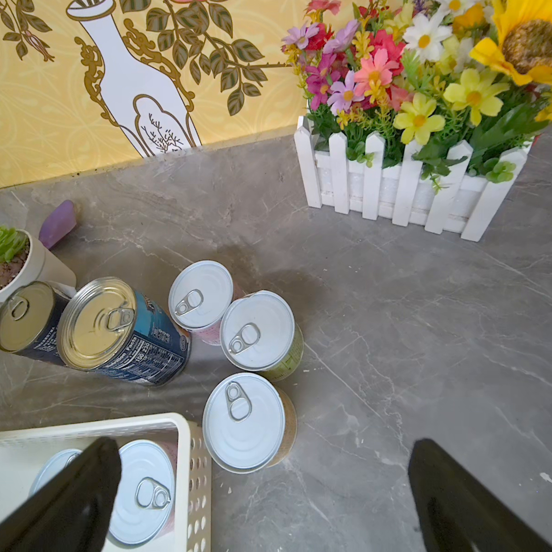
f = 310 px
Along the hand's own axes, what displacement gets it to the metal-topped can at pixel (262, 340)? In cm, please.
right by 0.3, then down by 9.6, then forward by 18.1

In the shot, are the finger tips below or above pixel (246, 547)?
Above

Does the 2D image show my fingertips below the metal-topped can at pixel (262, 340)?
Yes

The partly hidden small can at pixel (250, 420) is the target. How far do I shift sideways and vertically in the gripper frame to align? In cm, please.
left by 0.8, then down by 13.9

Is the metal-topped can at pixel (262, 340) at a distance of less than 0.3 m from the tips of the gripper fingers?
Yes

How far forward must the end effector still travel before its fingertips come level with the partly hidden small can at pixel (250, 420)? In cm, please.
12.9

